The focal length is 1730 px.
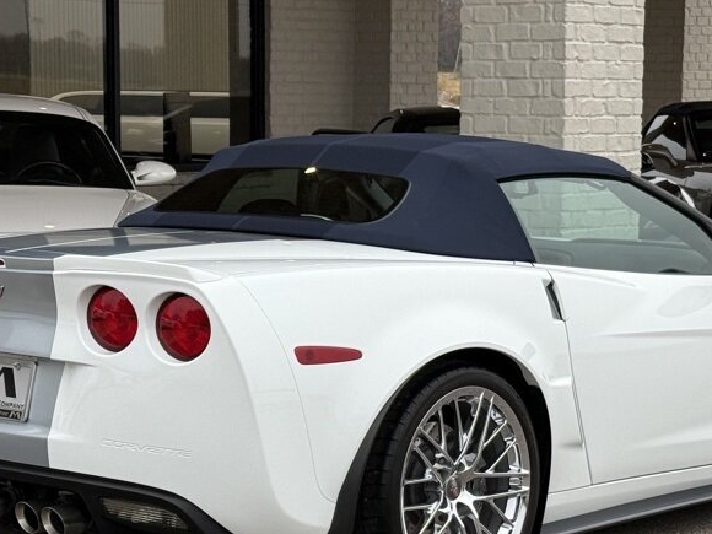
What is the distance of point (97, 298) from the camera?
440 cm

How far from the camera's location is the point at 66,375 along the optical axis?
443cm

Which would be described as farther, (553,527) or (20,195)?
(20,195)

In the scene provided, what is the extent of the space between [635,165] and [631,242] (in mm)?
3537

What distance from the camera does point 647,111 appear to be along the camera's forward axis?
767 inches

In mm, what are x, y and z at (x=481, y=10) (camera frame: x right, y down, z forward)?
(629, -1280, 8707)

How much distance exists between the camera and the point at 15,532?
561 cm

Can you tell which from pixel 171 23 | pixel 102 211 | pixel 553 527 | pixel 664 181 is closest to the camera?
pixel 553 527

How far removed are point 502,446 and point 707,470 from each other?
988 millimetres

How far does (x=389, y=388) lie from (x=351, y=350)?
15 cm

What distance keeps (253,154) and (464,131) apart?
3.09 meters

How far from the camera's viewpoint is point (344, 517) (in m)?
4.35

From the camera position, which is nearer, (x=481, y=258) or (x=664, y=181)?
(x=481, y=258)

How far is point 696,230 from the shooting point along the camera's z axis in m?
5.68

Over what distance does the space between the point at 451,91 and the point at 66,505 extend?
59.6m

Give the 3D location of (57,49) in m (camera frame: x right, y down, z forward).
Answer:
(-2.68, -1.94, 15.76)

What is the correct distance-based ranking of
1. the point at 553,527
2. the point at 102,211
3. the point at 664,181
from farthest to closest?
the point at 664,181 > the point at 102,211 > the point at 553,527

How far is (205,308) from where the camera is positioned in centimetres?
418

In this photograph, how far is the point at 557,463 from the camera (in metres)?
4.91

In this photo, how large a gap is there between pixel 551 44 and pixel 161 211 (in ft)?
11.0

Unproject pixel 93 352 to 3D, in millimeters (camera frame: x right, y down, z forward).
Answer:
(-656, 216, 4364)

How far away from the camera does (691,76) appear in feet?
64.1

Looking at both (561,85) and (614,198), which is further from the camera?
(561,85)
